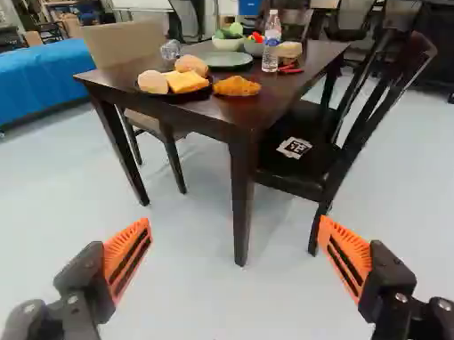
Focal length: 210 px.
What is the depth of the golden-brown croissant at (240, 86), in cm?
63.0
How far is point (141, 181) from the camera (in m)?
1.150
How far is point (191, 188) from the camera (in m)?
1.363
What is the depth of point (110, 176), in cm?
143.4
